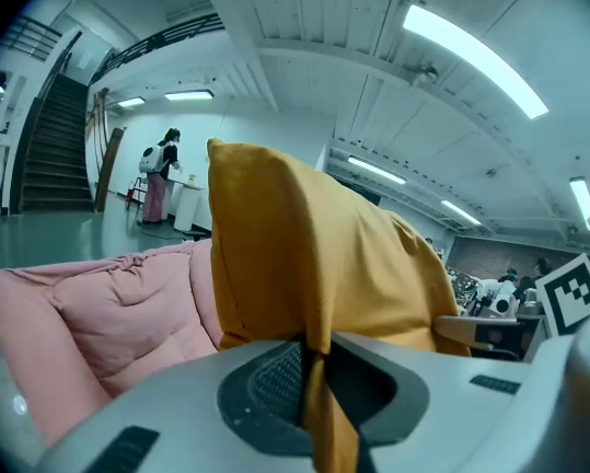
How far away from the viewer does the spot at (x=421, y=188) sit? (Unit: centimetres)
I'd say 326.2 centimetres.
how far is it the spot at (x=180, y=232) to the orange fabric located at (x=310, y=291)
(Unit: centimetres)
About 285.7 centimetres.
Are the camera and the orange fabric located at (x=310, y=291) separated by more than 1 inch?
yep
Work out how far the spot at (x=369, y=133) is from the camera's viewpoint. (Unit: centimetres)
242.8 centimetres.
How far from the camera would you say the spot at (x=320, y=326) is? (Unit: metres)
Its depth is about 0.079 metres.
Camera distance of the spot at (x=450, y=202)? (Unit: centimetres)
It's roughly 260.1 centimetres from the lens.
